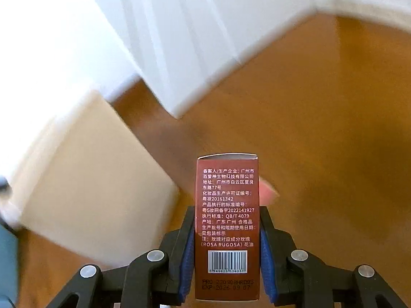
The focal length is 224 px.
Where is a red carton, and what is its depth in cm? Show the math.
Pixel: (227, 228)
Edges: (195, 227), (260, 227)
Apparent span = 260 - 195 = 65 px
Physical span ≈ 3.0 cm
Depth = focal length · physical span / apparent span = 224 · 3.0 / 65 = 10.3 cm
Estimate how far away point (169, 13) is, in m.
0.451
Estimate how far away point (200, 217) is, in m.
0.101
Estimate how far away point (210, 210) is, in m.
0.102
